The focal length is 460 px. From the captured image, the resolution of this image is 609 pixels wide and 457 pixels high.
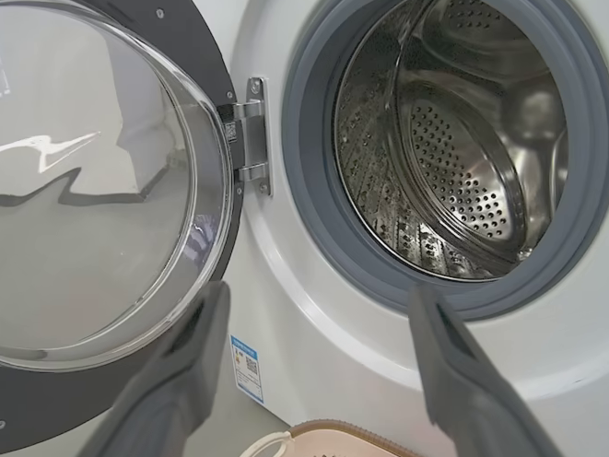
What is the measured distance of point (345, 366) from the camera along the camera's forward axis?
532 mm

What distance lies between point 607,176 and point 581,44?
90 mm

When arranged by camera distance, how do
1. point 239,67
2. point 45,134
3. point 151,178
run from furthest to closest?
point 239,67
point 151,178
point 45,134

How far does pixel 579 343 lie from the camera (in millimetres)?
354

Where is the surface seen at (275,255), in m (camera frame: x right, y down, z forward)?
(-0.039, 0.034, 0.570)

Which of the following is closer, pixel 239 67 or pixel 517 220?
pixel 239 67

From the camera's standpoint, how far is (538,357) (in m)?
0.382

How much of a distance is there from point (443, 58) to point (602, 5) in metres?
0.398

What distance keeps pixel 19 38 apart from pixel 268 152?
270mm

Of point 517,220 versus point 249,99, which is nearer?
point 249,99

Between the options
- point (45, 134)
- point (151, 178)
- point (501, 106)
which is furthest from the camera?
point (501, 106)

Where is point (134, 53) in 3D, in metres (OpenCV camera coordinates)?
(-0.145, -0.147, 0.373)

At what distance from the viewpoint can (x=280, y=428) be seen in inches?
27.07

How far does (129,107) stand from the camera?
0.378m

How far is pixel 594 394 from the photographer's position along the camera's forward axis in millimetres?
342

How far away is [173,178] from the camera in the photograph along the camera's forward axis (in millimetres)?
426

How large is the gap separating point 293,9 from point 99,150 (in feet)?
0.749

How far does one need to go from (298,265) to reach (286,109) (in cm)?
18.9

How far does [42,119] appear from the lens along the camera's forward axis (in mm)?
335

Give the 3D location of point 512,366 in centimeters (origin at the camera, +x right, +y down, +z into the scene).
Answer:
(18.1, 12.1, 40.0)

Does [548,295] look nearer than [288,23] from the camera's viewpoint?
Yes

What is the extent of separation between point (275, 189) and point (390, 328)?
20.7 cm

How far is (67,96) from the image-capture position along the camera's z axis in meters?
0.343
